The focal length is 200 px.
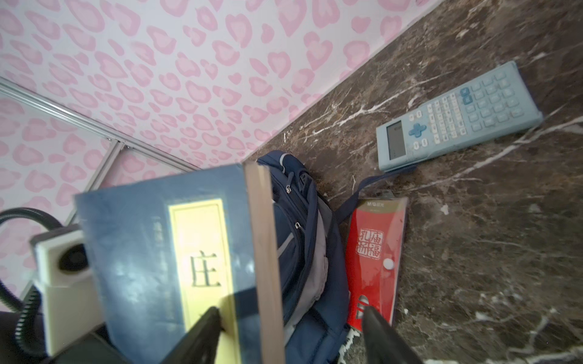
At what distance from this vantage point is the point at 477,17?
0.981 ft

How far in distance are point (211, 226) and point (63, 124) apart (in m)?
0.974

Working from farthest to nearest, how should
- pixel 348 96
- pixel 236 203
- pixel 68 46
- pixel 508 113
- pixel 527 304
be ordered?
1. pixel 68 46
2. pixel 348 96
3. pixel 508 113
4. pixel 527 304
5. pixel 236 203

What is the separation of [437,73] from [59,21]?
813 mm

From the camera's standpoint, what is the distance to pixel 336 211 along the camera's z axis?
36.1 cm

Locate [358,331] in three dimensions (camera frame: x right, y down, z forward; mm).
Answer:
(90, 182, 267)

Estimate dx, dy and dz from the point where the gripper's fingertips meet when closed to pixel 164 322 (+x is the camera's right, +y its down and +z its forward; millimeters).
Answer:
(-69, 21, 17)

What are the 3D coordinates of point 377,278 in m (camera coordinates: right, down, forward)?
(0.114, 0.115, 0.263)

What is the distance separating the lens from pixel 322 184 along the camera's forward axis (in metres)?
0.419

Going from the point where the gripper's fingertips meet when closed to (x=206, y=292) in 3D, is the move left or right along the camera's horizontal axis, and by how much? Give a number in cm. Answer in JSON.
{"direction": "left", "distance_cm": 4.2}

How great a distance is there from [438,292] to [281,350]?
20.8 cm

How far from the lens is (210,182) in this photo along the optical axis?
0.311 feet

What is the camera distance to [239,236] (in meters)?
0.094

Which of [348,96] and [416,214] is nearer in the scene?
[416,214]

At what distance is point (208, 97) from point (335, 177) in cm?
46.6

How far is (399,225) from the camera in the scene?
0.872ft

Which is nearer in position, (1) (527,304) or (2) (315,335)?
(1) (527,304)

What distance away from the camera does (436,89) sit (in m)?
0.305

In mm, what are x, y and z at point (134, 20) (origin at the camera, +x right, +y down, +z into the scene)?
(-355, -347, 466)

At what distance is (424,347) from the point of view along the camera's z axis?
0.696 ft

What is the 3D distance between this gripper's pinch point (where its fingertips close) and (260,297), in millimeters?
14

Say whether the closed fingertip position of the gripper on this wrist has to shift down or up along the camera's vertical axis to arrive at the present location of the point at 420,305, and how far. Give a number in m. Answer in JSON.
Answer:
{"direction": "down", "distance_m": 0.078}

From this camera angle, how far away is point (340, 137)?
42.9cm

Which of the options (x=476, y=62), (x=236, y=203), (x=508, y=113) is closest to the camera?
(x=236, y=203)

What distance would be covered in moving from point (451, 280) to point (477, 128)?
161 millimetres

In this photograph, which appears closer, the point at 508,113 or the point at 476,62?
the point at 508,113

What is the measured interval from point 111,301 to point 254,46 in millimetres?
520
